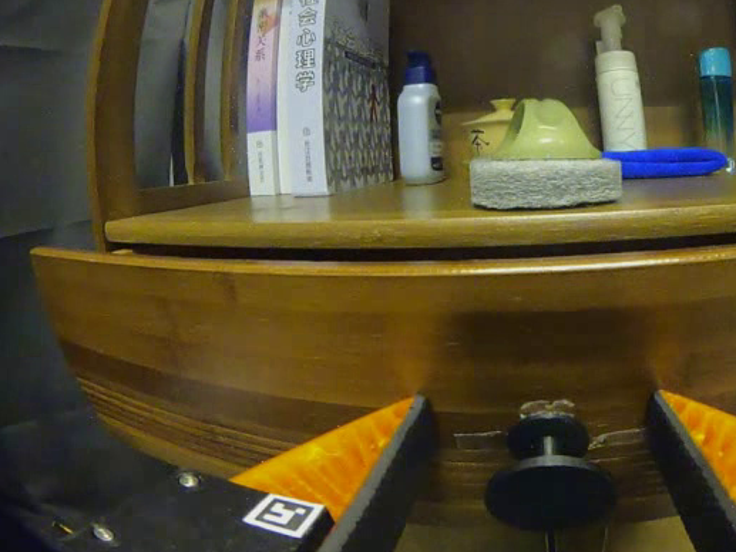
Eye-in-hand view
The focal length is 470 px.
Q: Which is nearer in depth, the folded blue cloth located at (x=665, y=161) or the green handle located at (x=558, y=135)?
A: The green handle is nearer.
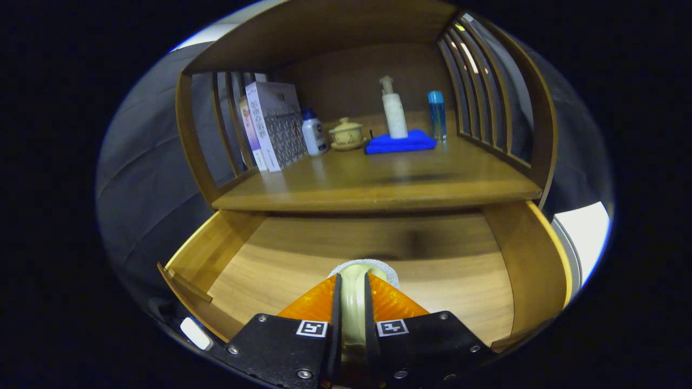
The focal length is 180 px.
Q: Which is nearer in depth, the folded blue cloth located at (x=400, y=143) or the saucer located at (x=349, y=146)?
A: The folded blue cloth is nearer.
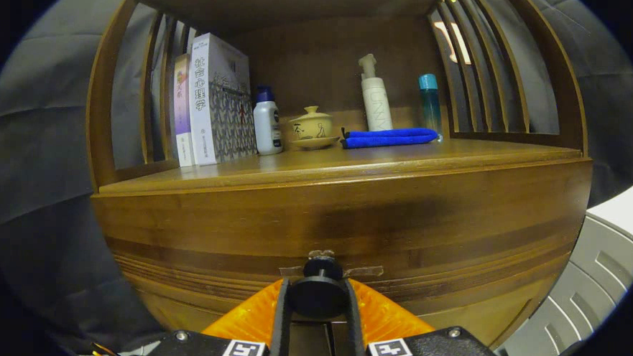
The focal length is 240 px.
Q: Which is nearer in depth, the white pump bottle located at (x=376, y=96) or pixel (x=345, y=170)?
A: Pixel (x=345, y=170) is nearer.
